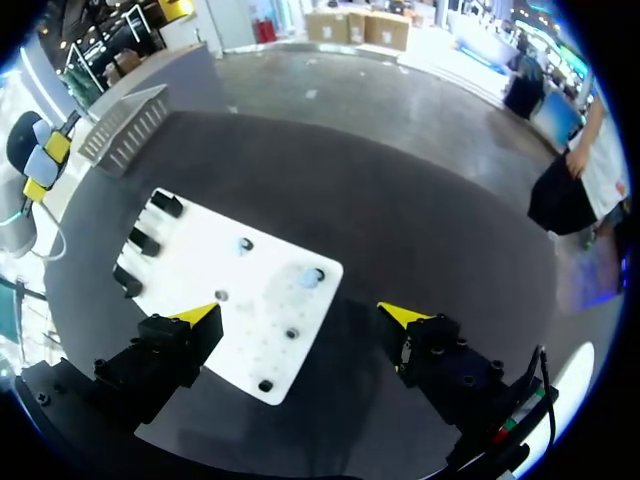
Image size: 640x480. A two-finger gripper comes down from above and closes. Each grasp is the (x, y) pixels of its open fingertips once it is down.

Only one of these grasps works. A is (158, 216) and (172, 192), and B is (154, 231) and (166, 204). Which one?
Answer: A

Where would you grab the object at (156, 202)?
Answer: [[161, 219], [176, 193]]

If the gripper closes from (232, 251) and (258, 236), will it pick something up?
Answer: No

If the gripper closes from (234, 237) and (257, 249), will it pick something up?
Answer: Yes

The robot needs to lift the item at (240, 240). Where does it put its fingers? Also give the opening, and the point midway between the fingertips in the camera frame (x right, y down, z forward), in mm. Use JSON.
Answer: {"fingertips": [[242, 259], [247, 230]], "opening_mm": 32, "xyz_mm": [-65, 12, 215]}

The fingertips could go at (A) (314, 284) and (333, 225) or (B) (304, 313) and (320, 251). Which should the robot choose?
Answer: B

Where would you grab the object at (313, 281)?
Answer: [[291, 292], [329, 270]]

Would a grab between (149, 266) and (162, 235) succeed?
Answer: Yes

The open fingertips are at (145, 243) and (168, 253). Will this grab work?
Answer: Yes

